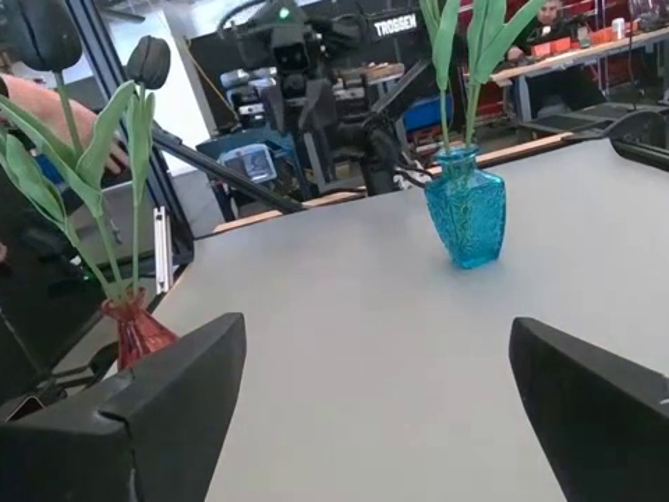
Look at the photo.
remaining end effector advance to the red vase at <142, 335>: 0.27 m
jaw tips to the black tulips at <148, 62> forward along the approach axis: 0.33 m
fingertip-to-blue vase at <466, 207> distance: 0.38 m
the black tulips at <148, 62> side relative to gripper (left/right): left
